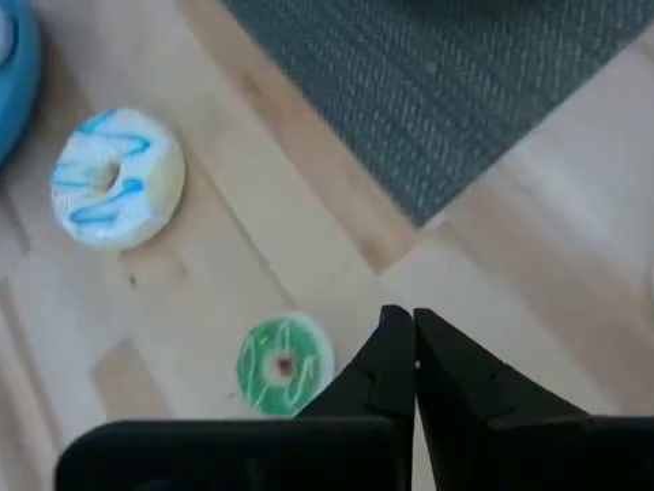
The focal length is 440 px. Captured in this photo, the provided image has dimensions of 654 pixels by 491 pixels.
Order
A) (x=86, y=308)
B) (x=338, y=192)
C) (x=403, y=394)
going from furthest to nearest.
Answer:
(x=86, y=308) > (x=338, y=192) > (x=403, y=394)

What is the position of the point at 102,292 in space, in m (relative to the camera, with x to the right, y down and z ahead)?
(-0.137, 0.029, 0.284)

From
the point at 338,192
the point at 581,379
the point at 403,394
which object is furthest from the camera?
the point at 338,192

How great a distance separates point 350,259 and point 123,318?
14.7 centimetres

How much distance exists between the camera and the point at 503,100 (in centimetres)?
20.4

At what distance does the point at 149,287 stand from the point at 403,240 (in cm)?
15.5

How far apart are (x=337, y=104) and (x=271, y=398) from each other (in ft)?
0.51

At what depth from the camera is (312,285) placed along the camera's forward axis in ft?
0.75

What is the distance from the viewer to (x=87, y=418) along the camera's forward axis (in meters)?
0.27

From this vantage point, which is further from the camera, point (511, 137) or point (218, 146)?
point (218, 146)

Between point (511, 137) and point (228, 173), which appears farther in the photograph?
point (228, 173)

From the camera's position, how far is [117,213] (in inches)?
9.84

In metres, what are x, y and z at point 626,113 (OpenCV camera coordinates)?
(0.131, -0.058, 0.181)

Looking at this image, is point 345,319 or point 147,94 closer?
point 345,319

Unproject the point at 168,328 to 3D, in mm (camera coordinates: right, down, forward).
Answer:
(-89, 47, 260)

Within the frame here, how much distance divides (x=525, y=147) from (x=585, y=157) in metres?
0.03

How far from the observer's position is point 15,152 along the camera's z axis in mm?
343

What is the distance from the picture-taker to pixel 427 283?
0.20 metres

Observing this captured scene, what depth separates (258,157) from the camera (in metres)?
0.26

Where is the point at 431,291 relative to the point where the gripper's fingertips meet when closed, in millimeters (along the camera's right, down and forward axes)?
(28, 2, 95)

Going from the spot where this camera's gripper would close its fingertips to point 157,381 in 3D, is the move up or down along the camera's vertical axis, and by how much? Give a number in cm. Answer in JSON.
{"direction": "down", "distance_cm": 5.7}

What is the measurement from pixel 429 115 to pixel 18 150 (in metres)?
0.30

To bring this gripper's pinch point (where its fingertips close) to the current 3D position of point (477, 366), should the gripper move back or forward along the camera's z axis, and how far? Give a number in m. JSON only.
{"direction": "back", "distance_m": 0.036}

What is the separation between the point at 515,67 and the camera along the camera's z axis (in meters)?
0.20

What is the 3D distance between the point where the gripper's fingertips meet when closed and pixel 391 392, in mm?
45

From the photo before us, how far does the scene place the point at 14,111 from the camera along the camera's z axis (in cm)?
31.1
